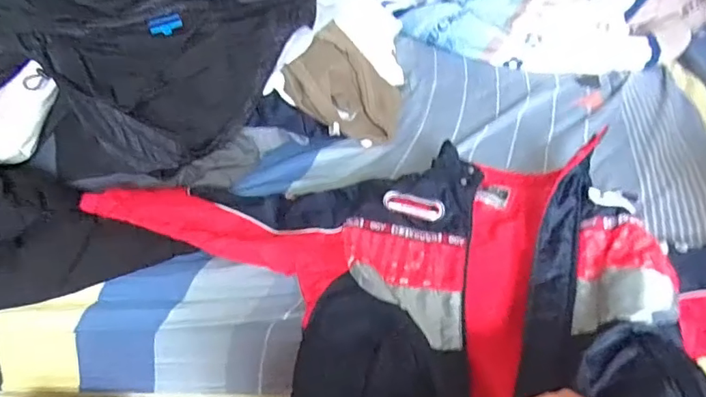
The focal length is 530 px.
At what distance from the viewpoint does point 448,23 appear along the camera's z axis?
1445 mm

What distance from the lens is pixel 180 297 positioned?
2.485 feet

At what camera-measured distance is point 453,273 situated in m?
0.708

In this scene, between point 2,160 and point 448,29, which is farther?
point 448,29

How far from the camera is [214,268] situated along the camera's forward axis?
29.59 inches

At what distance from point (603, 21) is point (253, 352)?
46.37 inches

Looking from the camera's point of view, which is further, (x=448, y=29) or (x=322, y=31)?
(x=448, y=29)

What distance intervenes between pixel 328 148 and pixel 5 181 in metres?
0.528

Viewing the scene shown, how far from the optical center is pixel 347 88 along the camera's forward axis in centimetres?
97.9

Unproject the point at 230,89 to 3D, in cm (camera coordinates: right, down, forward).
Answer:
(-19.5, -17.4, 85.1)

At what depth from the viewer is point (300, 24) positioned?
940 millimetres

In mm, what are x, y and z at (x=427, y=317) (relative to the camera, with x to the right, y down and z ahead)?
(93, 149, 668)

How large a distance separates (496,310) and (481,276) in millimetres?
52

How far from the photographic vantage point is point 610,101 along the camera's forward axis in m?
1.140

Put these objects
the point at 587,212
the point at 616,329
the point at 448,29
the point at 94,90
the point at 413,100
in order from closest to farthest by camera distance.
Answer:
the point at 616,329 < the point at 587,212 < the point at 94,90 < the point at 413,100 < the point at 448,29

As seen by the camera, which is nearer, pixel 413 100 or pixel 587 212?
pixel 587 212

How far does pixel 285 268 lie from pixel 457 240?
239 millimetres

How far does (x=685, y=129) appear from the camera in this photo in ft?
3.285

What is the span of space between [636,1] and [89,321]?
4.691 ft

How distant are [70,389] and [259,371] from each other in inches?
12.01

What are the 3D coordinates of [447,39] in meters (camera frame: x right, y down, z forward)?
(0.253, -0.426, 1.433)

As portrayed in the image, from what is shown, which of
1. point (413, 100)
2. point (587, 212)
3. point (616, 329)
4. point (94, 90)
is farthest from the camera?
point (413, 100)

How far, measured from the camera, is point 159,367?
81.5 cm
